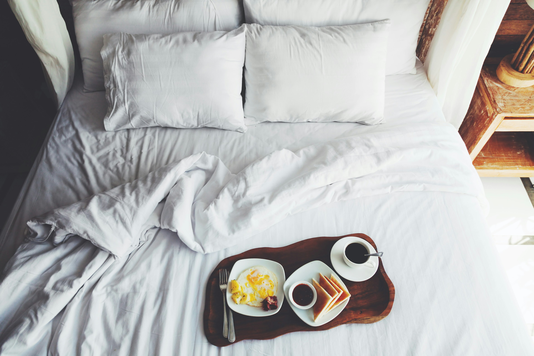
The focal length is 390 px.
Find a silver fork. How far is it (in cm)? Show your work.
Position in the image: (230, 317)
Opposite edges: (225, 268), (232, 342)
Span in the image = √((232 − 225)² + (342 − 268)²) = 74 px
Actual span ≈ 19.4 cm
Distance = focal length × actual span / span in the image = 390 × 19.4 / 74 = 102.2 cm
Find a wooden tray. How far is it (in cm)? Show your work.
Position in the image: (285, 320)
Opposite edges: (204, 307), (390, 280)
Span in the image = √((390 − 204)² + (307 − 280)²) = 188 px
Actual span ≈ 52.3 cm
Distance = focal length × actual span / span in the image = 390 × 52.3 / 188 = 108.5 cm
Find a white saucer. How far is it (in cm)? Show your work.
Position in the image: (349, 270)
Opposite edges: (332, 247), (371, 276)
Span in the image = √((371 − 332)² + (276 − 247)²) = 49 px
Actual span ≈ 14.3 cm
Distance = focal length × actual span / span in the image = 390 × 14.3 / 49 = 113.8 cm
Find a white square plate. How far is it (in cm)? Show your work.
Position in the image: (307, 277)
Opposite edges: (306, 263), (321, 324)
Span in the image = √((321 − 306)² + (324 − 263)²) = 63 px
Actual span ≈ 18.2 cm
Distance = focal length × actual span / span in the image = 390 × 18.2 / 63 = 112.7 cm
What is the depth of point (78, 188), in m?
1.39
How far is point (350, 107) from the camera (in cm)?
151.3
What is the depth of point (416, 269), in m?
1.15
